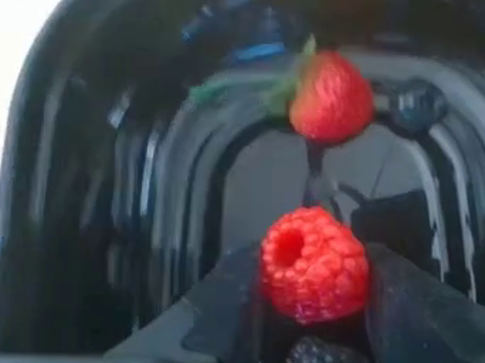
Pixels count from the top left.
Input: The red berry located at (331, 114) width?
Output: around 2.2 cm
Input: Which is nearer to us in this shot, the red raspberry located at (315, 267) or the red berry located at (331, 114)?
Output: the red raspberry
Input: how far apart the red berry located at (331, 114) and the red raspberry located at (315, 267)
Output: around 5.1 cm
